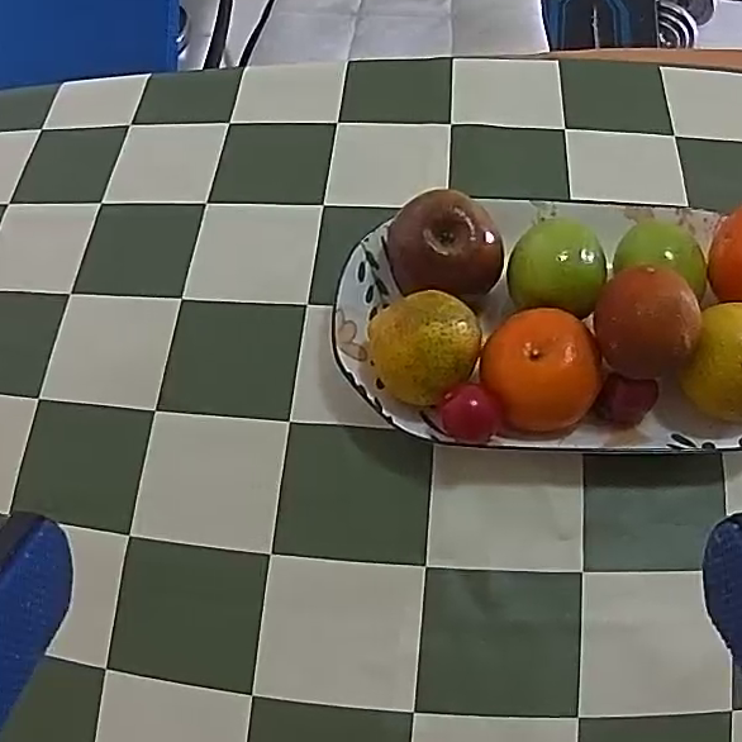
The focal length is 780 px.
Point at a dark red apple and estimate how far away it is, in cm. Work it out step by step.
Location: (443, 246)
Endpoints: (387, 236), (502, 250)
Apparent size = √((502 - 387)² + (250 - 236)²) = 116 px
True size ≈ 6.1 cm
Distance = focal length × true size / apparent size = 780 × 6.1 / 116 = 41.0 cm
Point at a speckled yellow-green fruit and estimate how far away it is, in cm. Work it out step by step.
Location: (423, 337)
Endpoints: (377, 372), (477, 321)
Apparent size = √((477 - 377)² + (372 - 321)²) = 112 px
True size ≈ 5.5 cm
Distance = focal length × true size / apparent size = 780 × 5.5 / 112 = 38.3 cm
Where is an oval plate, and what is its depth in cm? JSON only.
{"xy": [676, 428], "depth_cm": 38.2}
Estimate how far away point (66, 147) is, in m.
0.55
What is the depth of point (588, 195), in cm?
48.8
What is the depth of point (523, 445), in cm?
37.5
